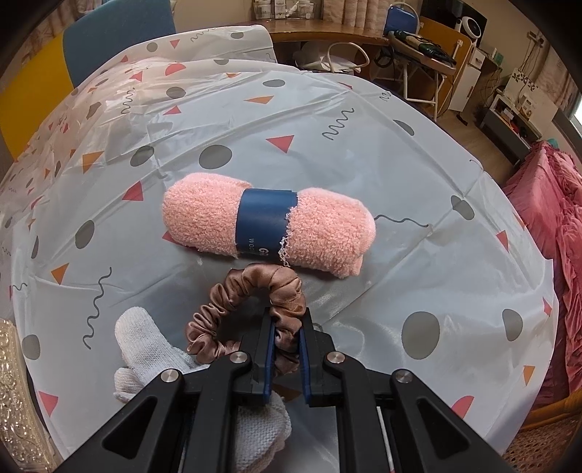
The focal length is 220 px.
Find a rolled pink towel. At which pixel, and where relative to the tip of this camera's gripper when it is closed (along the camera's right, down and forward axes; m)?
(204,214), offset (-0.044, -0.057, -0.017)

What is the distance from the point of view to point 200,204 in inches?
4.44

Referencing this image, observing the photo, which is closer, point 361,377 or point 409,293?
point 361,377

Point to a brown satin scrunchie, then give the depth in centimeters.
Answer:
(248,289), 11.1 centimeters

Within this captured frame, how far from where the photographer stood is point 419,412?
0.05 metres

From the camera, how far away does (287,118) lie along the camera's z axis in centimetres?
20.6

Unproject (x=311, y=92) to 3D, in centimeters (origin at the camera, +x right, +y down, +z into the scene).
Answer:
(3.4, -20.6, 23.0)

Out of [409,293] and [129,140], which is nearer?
[409,293]

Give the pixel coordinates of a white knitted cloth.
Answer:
(146, 342)

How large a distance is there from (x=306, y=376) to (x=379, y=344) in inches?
2.70

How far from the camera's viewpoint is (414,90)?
3.573 ft

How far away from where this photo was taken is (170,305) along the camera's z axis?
0.13 meters

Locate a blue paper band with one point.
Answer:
(266, 218)

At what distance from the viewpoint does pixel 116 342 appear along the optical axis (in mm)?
116

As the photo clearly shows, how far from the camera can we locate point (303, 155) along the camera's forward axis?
0.594ft

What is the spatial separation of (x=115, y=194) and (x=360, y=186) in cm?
22.8

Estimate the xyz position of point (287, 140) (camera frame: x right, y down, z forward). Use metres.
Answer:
(0.001, -0.106, 0.190)

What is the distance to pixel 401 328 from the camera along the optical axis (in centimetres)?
12.2

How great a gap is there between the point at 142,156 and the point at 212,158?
90mm

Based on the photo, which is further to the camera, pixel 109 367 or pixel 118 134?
pixel 118 134

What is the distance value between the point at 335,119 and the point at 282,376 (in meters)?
0.24
